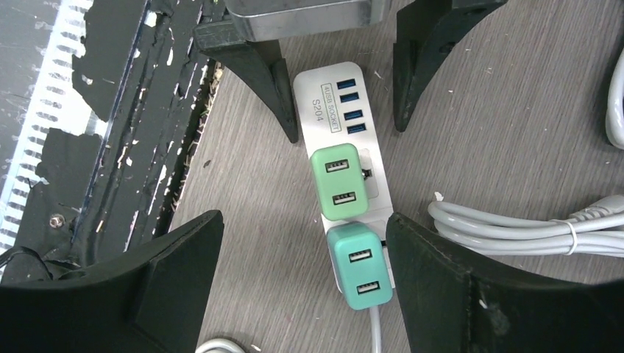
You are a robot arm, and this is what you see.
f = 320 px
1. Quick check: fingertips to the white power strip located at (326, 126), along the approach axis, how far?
About 8.5 cm along the axis.
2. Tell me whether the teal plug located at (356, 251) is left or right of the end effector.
Right, I think.
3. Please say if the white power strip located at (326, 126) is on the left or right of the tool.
That's right.
